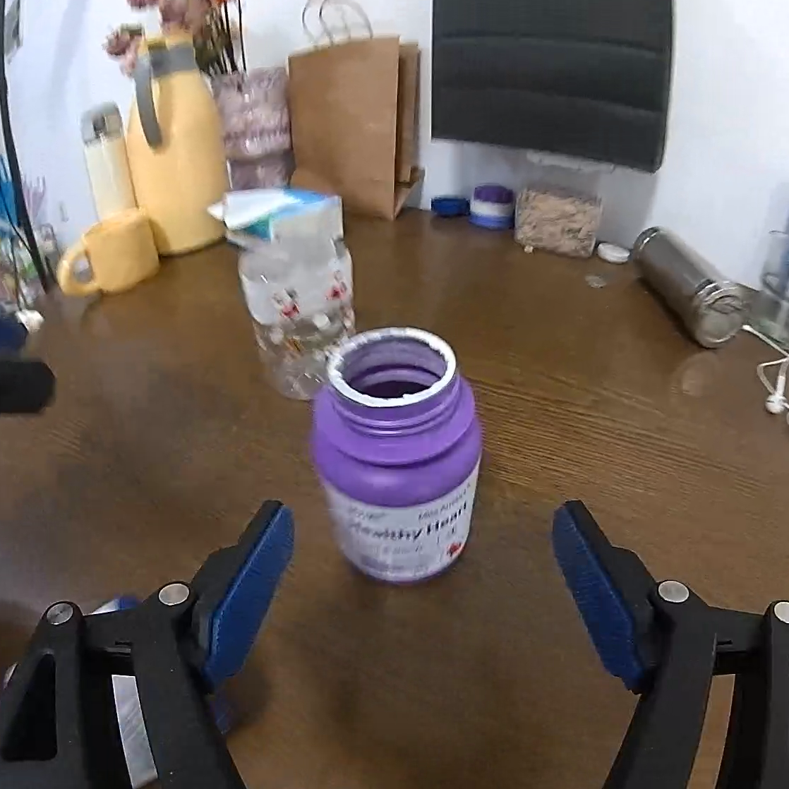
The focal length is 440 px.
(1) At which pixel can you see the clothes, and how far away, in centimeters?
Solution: I'd need a view that shows the clothes, and this one doesn't.
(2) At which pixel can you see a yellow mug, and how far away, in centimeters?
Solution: x=109, y=262, 40.2 cm
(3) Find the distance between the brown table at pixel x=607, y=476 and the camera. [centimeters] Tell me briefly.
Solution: Around 22.7 cm.
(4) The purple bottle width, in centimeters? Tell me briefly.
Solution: About 5.8 cm, judging by the image.
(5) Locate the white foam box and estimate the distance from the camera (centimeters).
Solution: I can't see the white foam box here.
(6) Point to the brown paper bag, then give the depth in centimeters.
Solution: x=353, y=123, 50.7 cm
